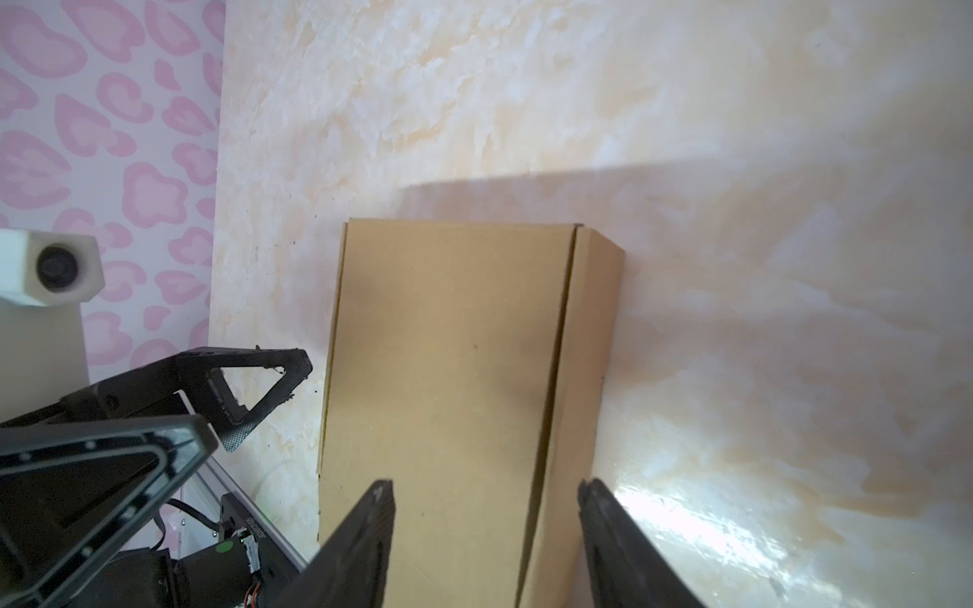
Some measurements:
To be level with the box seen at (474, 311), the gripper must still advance 6.4 centimetres.
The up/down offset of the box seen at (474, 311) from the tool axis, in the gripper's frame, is 2.1 centimetres up.
